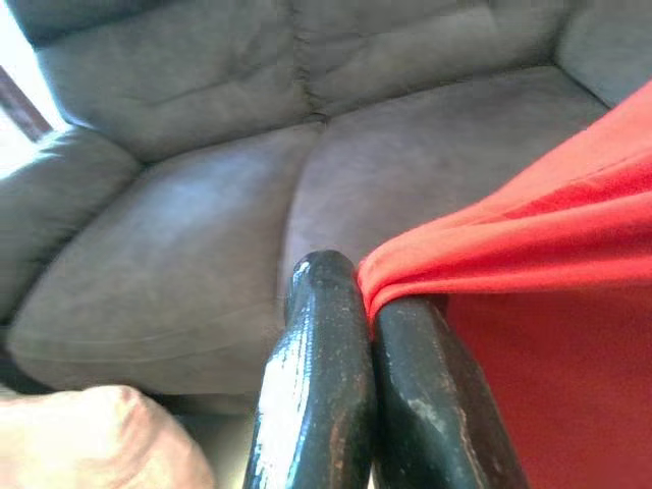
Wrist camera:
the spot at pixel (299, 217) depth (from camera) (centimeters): 62
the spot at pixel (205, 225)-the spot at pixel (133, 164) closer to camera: spot at pixel (205, 225)
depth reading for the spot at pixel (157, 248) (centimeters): 67
